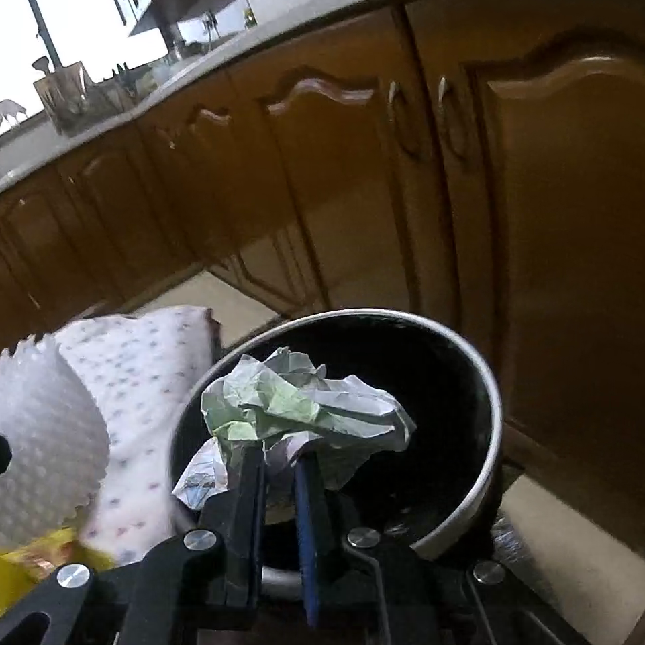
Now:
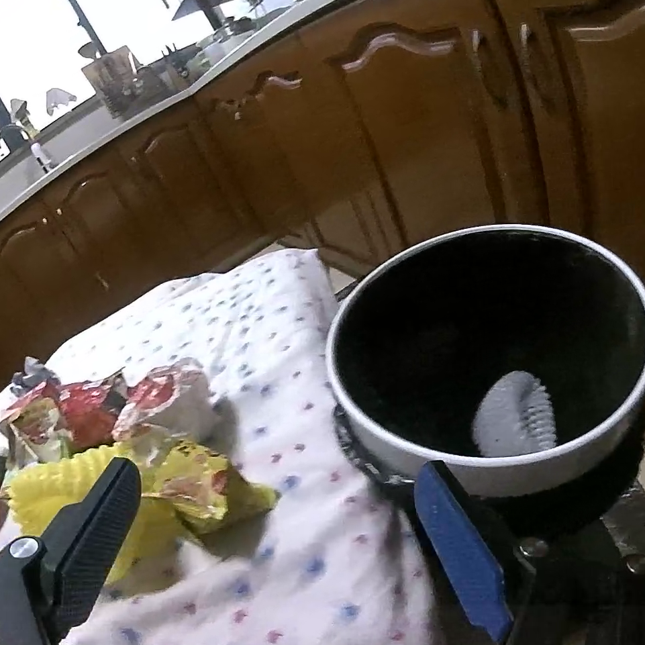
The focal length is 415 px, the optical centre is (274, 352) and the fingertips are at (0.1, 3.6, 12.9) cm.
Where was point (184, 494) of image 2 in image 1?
[37, 558]
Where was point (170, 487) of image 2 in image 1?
[28, 550]
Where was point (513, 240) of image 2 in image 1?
[377, 326]
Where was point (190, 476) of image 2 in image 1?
[45, 543]
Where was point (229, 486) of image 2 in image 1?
[74, 555]
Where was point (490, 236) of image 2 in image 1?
[355, 321]
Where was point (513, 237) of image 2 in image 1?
[377, 323]
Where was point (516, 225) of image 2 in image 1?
[384, 309]
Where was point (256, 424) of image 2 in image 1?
[112, 495]
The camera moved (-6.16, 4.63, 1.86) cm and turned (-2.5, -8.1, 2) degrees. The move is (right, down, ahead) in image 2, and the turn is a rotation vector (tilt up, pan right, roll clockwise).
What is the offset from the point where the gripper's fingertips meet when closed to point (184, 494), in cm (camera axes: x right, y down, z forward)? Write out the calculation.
Match in image 1: (37, 558)
Lens distortion: too large to triangulate
Estimated depth ≈ 20.1 cm
Right of the camera ≈ -4.6 cm
Down from the camera ≈ 7.3 cm
Offset = (right, down, depth) - fingertips = (-4.6, 7.3, 20.1) - (0.1, 3.6, 12.9) = (-4.7, 3.7, 7.2) cm
Between the fingers? no
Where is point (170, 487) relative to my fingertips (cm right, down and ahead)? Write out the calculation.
Match in image 1: (28, 550)
Lens distortion: too large to triangulate
Estimated depth ≈ 20.5 cm
Right of the camera ≈ -5.5 cm
Down from the camera ≈ 7.1 cm
Offset = (right, down, depth) - fingertips = (-5.5, 7.1, 20.5) - (0.1, 3.6, 12.9) = (-5.6, 3.5, 7.6) cm
Between the fingers? no
